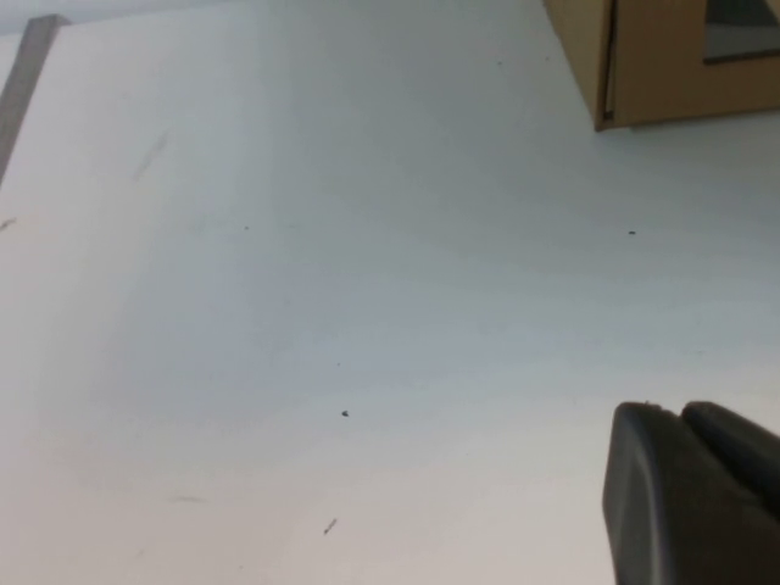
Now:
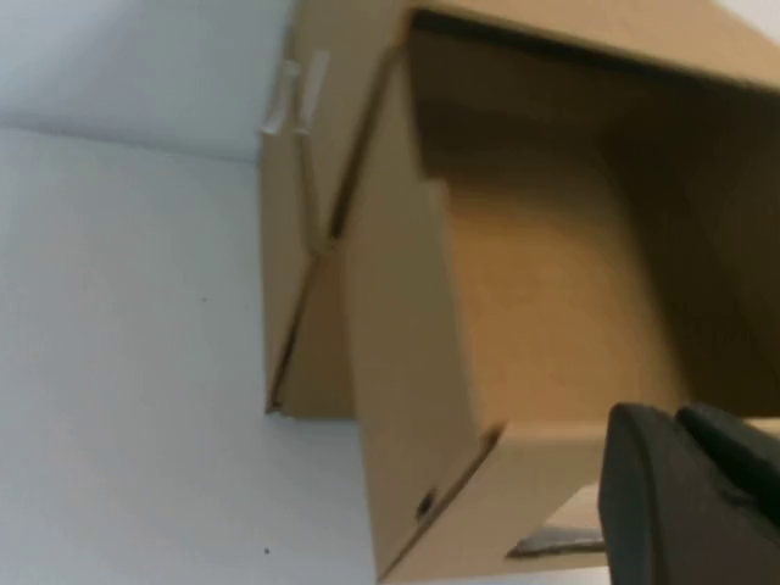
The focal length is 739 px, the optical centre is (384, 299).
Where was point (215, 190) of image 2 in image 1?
out of view
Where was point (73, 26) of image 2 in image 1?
out of view
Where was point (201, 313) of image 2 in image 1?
out of view
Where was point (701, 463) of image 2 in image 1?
on the gripper
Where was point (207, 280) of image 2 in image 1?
out of view
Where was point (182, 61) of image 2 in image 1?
out of view
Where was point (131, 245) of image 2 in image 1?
out of view
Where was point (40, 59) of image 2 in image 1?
out of view
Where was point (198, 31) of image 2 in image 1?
out of view
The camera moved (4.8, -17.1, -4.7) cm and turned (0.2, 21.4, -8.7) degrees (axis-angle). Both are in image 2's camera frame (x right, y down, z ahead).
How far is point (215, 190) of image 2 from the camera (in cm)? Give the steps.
In image 1: out of view, so can't triangulate
Depth by eye ~ 53.3 cm
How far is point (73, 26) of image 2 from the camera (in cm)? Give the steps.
In image 1: out of view, so can't triangulate
Depth by eye ~ 47.2 cm
